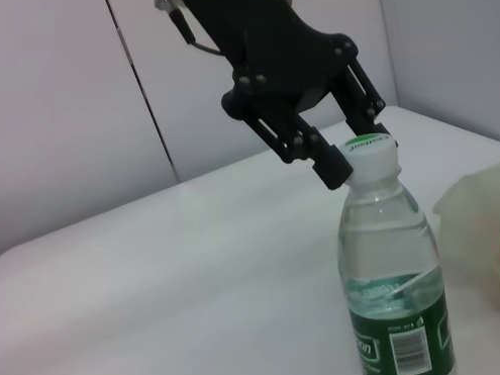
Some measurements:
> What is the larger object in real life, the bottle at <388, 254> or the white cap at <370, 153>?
bottle
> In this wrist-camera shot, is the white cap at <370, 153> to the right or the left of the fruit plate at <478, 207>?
left
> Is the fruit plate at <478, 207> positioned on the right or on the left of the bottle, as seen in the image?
right
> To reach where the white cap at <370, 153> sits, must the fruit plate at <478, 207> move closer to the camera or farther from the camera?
closer
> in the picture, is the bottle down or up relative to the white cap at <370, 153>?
down
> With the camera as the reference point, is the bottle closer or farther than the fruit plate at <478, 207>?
closer
